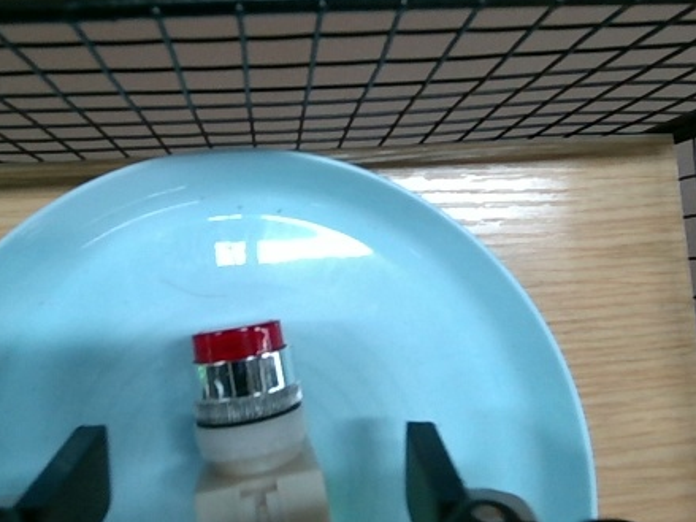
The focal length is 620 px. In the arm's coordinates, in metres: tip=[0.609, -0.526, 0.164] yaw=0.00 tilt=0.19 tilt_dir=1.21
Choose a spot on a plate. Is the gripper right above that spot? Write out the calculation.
Plate: pixel (21, 305)
Going straight down, the gripper lands at: (258, 447)
Offset right in the image ~ -0.064 m
Offset up in the image ~ 0.039 m
Image right, in the arm's axes = (cos(yaw), sin(yaw)) = (cos(0.00), sin(0.00)) = (1.000, 0.000)
Image up, in the arm's axes = (-sin(yaw), cos(yaw)) = (0.000, 1.000)
Move = offset right * image right + offset up * image up = -0.064 * (1.000, 0.000) + 0.039 * (0.000, 1.000) = (-0.064, 0.039) m
Goal = tip + move = (0.609, -0.526) + (-0.064, 0.039) = (0.545, -0.487) m
Length of the move = sqrt((-0.064)**2 + 0.039**2) = 0.075 m
Lined up (within 0.02 m)? 0.075 >= 0.02, so no
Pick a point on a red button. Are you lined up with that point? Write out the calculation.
Red button: pixel (243, 406)
Going straight down, the gripper lands at: (258, 447)
Offset right in the image ~ -0.003 m
Offset up in the image ~ 0.014 m
Image right, in the arm's axes = (cos(yaw), sin(yaw)) = (cos(0.00), sin(0.00)) = (1.000, 0.000)
Image up, in the arm's axes = (-sin(yaw), cos(yaw)) = (0.000, 1.000)
Move = offset right * image right + offset up * image up = -0.003 * (1.000, 0.000) + 0.014 * (0.000, 1.000) = (-0.003, 0.014) m
Goal = tip + move = (0.609, -0.526) + (-0.003, 0.014) = (0.606, -0.512) m
Length of the move = sqrt((-0.003)**2 + 0.014**2) = 0.014 m
Lined up (within 0.02 m)? 0.014 < 0.02, so yes
